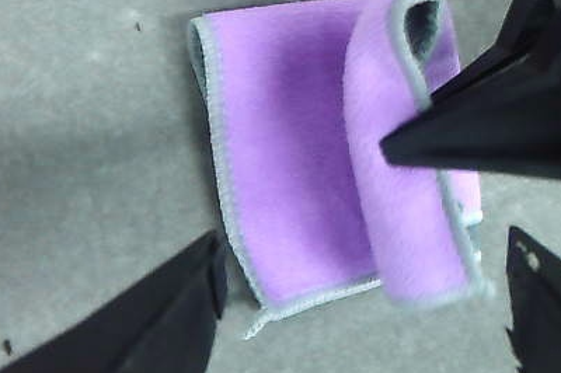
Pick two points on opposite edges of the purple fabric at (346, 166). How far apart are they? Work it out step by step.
Actual size ≈ 12.4 cm
Edge pixels: (314, 2), (370, 283)
Apparent size = √((370 − 314)² + (283 − 2)²) = 287 px
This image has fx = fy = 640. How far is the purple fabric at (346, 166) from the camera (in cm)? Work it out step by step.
Distance from the camera = focal length × actual size ÷ apparent size = 640 × 12.4 ÷ 287 = 27.7 cm
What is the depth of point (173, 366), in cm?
9.7
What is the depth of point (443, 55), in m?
0.271
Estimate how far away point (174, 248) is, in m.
0.247
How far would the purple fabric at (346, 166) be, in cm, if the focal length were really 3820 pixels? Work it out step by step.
Distance from the camera = focal length × actual size ÷ apparent size = 3820 × 12.4 ÷ 287 = 165.0 cm
